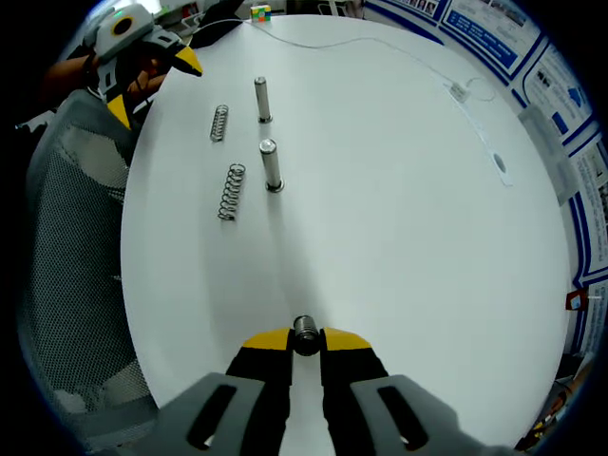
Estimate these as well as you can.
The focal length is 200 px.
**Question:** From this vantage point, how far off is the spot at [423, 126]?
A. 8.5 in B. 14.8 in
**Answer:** A. 8.5 in

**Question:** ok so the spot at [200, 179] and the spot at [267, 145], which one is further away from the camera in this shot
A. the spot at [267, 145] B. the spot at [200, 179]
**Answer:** B. the spot at [200, 179]

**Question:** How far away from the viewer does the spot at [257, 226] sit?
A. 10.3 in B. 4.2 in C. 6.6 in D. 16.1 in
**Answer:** C. 6.6 in

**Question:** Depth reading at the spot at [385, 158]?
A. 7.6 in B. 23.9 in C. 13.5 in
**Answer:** A. 7.6 in

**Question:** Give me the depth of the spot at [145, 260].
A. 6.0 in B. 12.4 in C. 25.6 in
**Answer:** A. 6.0 in

